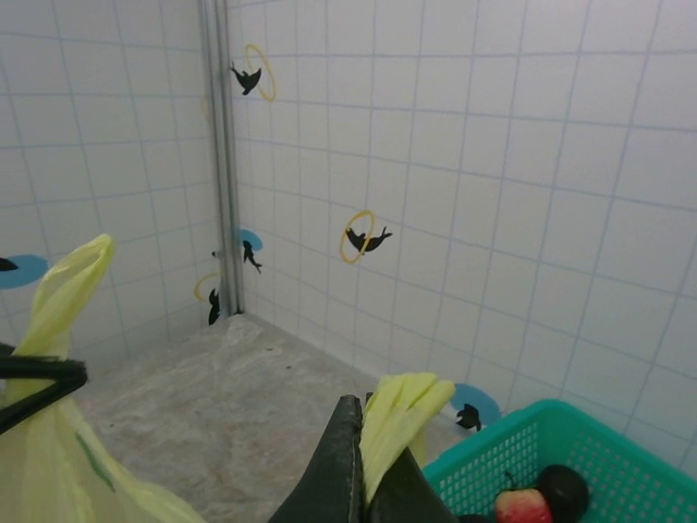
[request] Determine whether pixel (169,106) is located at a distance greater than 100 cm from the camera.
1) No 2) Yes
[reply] 1) No
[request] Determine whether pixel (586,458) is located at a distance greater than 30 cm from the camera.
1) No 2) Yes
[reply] 2) Yes
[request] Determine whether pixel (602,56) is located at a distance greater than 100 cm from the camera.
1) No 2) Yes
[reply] 1) No
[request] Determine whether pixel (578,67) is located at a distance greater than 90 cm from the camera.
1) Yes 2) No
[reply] 2) No
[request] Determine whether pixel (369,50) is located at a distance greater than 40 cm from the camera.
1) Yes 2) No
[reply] 1) Yes
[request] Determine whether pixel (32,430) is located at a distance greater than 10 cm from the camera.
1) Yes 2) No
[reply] 1) Yes
